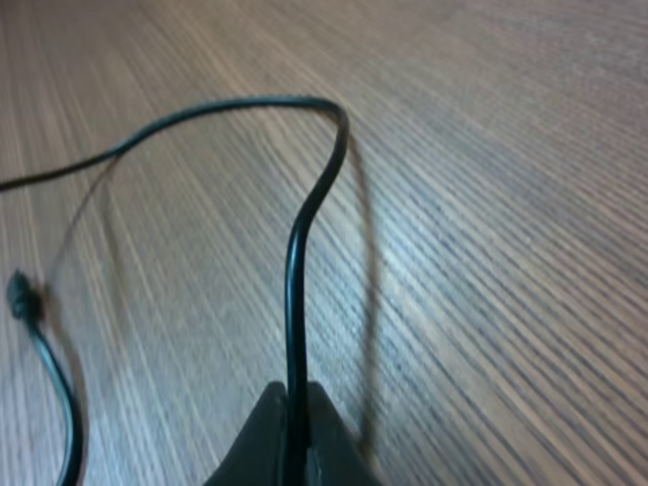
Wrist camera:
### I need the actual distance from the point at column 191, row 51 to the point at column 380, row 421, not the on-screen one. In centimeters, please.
20.6cm

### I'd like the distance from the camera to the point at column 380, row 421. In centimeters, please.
9.7cm

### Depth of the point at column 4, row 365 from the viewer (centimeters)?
13.5cm

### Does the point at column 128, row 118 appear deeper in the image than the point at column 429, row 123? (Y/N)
Y

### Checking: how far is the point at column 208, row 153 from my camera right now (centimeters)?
17.0cm

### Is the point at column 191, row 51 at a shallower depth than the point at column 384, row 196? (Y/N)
N

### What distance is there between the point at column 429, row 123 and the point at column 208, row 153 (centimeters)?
8.4cm

